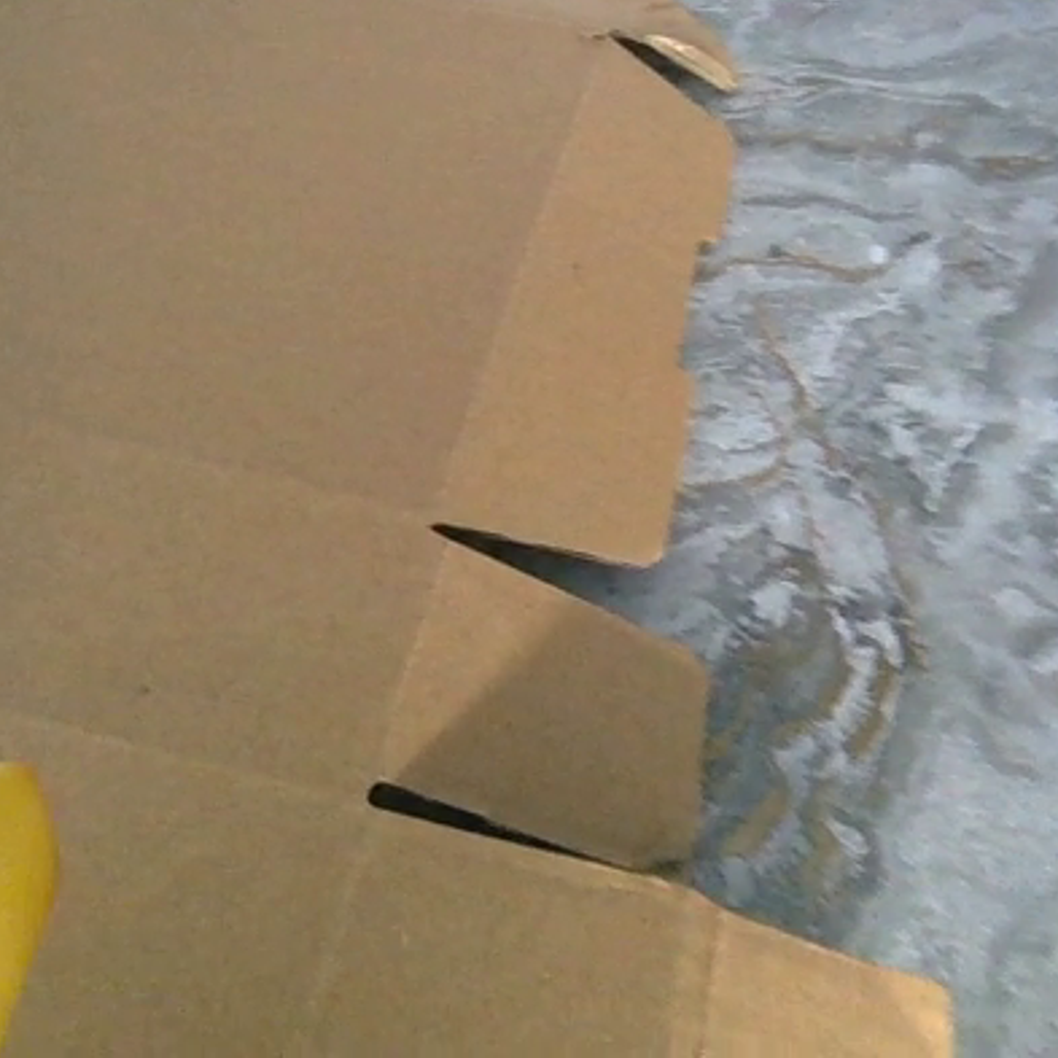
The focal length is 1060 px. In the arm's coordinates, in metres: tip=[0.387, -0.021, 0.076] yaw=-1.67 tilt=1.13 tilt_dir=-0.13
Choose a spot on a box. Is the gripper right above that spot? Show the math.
Box: pixel (173, 270)
Where the gripper would land: (555, 922)
Offset right in the image ≈ -0.067 m
Offset up in the image ≈ 0.109 m
Image right, in the arm's axes = (cos(yaw), sin(yaw)) = (cos(-1.67), sin(-1.67)) = (-0.099, -0.995)
Image up, in the arm's axes = (-sin(yaw), cos(yaw)) = (0.995, -0.099)
Move = offset right × image right + offset up × image up = -0.067 × (-0.099, -0.995) + 0.109 × (0.995, -0.099) = (0.115, 0.056) m
New position = tip + move = (0.387, -0.021) + (0.115, 0.056) = (0.502, 0.035) m
Distance to move = √(0.115² + 0.056²) = 0.128 m
Lined up (within 0.02 m)? 0.128 ≥ 0.02, so no
